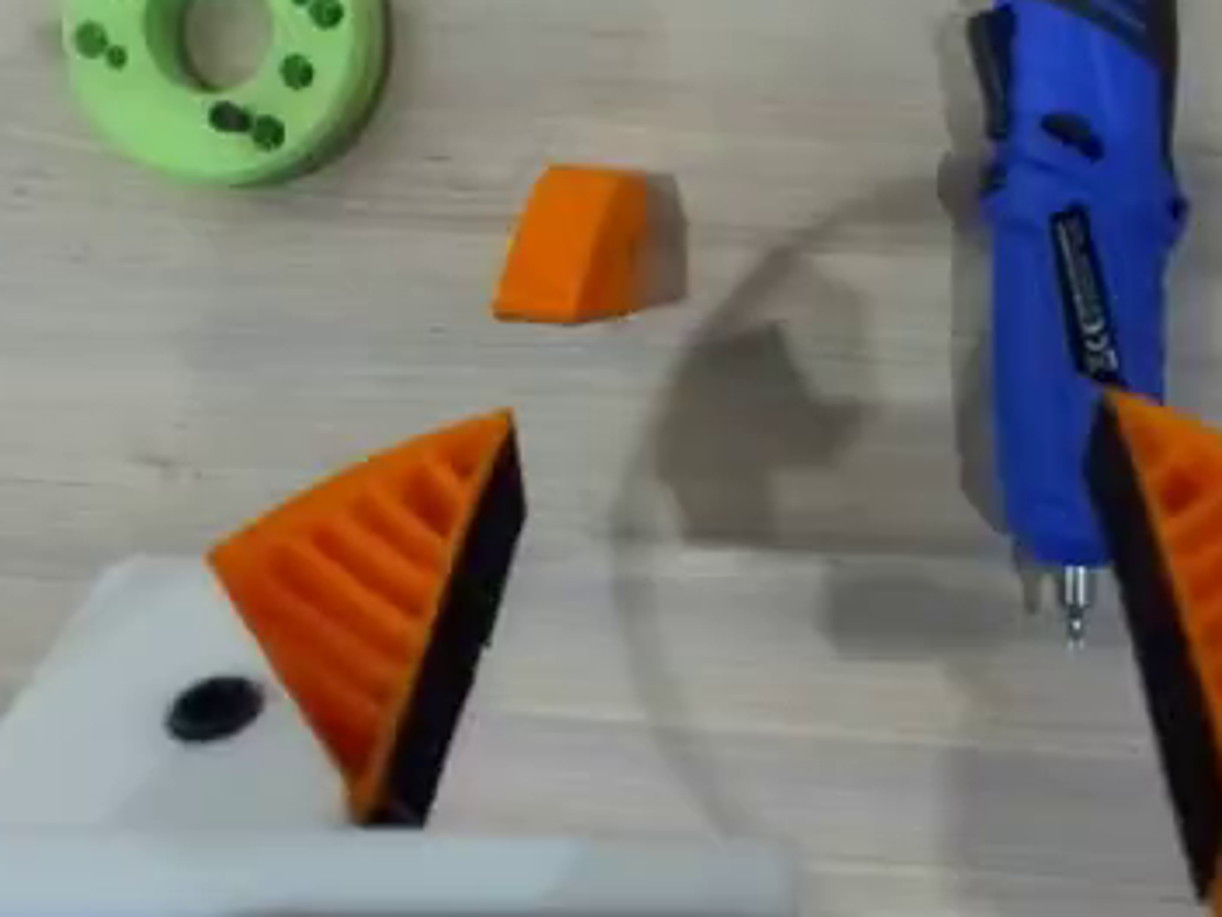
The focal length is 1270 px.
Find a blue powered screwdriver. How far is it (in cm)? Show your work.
Pixel: (1077, 43)
Edge pixels: (986, 221), (1184, 211)
Apparent span = √((1184 - 986)² + (221 - 211)²) = 198 px
Physical span ≈ 5.2 cm
Distance = focal length × physical span / apparent span = 1270 × 5.2 / 198 = 33.4 cm
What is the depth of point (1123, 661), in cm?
37.5
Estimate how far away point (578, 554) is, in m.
0.384
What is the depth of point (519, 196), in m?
0.376
